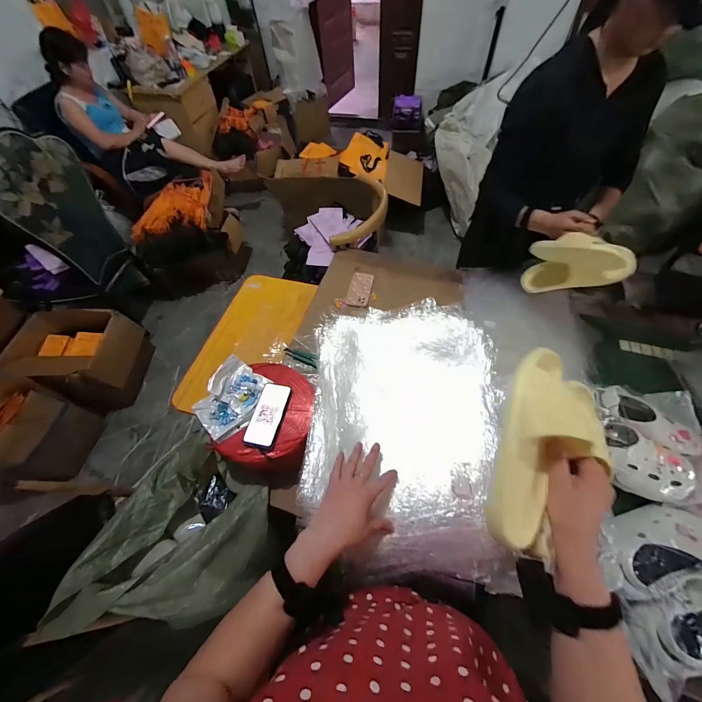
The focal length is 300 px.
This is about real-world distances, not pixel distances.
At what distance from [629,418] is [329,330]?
0.769 m

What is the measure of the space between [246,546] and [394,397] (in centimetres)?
54.1

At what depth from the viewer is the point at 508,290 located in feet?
3.692

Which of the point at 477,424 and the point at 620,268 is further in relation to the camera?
the point at 620,268

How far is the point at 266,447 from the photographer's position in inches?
28.51

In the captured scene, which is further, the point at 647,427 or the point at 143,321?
the point at 143,321

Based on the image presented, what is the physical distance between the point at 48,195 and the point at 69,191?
96 millimetres

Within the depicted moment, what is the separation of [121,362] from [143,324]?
1.490 ft

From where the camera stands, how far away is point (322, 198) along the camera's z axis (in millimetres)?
1958

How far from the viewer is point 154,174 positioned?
2.151 m

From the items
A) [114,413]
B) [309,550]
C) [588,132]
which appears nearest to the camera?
[309,550]

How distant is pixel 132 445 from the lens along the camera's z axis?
1.636 meters

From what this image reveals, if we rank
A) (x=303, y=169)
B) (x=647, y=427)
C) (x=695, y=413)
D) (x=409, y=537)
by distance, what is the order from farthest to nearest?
(x=303, y=169)
(x=695, y=413)
(x=647, y=427)
(x=409, y=537)

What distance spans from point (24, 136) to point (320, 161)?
1.562m

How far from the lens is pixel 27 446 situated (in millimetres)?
1385

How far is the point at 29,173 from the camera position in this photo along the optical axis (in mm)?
1216

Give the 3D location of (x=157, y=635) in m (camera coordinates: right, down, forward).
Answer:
(-0.712, 1.044, 1.110)

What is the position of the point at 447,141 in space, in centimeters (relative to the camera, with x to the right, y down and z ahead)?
(63.4, -137.4, 198.1)

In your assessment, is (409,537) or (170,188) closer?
(409,537)

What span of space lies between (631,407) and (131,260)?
2408 mm

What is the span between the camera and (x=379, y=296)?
1298mm

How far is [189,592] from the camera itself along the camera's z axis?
685 mm

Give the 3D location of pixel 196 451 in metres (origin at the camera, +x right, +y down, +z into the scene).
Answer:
(-0.438, 0.285, 0.859)
